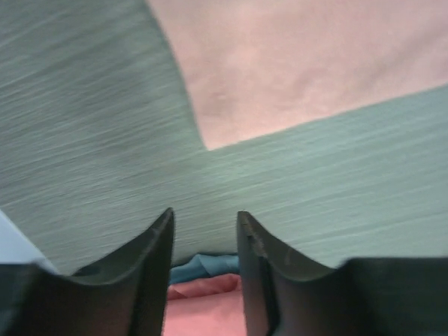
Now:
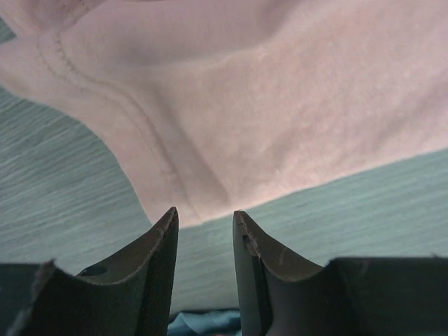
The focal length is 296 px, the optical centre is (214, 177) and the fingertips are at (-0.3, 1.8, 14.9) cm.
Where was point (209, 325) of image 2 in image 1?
[221, 266]
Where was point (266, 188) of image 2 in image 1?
[288, 114]
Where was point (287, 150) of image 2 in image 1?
[305, 84]
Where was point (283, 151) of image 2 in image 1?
[302, 84]
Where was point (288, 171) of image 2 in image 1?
[305, 102]
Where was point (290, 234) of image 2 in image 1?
[300, 172]
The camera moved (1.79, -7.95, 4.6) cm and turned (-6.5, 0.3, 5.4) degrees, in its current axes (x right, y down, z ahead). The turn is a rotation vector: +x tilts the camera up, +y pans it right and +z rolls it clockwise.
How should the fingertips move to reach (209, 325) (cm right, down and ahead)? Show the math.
In image 1: (221, 266)
Lens distortion: small
Corrected for the turn = (221, 266) rotated by (6.5, -0.3, -5.4) degrees = (226, 230)
Shift in y = 230 − 325 = -95 px
Pixels from centre = 230 − 177 = 53 px
Depth = (focal length × move down − pixels from centre × move ahead) / shift = (296 × (-7.95) − 53 × 4.6) / (-95) = (-2353.2 − 243.8) / (-95) = -2597 / (-95) = 27.3 cm
Right of the camera = (x − centre x) × depth / focal length = (209 − 214) × 27.3 / 296 = -0.5 cm
Down from the camera = (y − centre y) × depth / focal length = (325 − 177) × 27.3 / 296 = 13.7 cm
Offset = (right, down, depth) − fingertips = (-0.5, 13.7, 27.3) − (-0.3, 1.8, 14.9) = (-0.2, 11.9, 12.4) cm
Between the fingers? no
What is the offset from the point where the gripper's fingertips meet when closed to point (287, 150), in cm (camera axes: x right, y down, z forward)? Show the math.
In image 1: (305, 84)
Lens distortion: small
Corrected for the turn = (305, 84) rotated by (6.5, -0.3, -5.4) degrees = (296, 37)
Shift in y = 37 − 150 = -113 px
Pixels from centre = 37 − 177 = -140 px
Depth = (focal length × move down − pixels from centre × move ahead) / shift = (296 × (-7.95) − (-140) × 4.6) / (-113) = (-2353.2 − (-644)) / (-113) = -1709.2 / (-113) = 15.1 cm
Right of the camera = (x − centre x) × depth / focal length = (287 − 214) × 15.1 / 296 = 3.7 cm
Down from the camera = (y − centre y) × depth / focal length = (150 − 177) × 15.1 / 296 = -1.4 cm
Offset = (right, down, depth) − fingertips = (3.7, -1.4, 15.1) − (-0.3, 1.8, 14.9) = (4.0, -3.2, 0.2) cm
Between the fingers? no
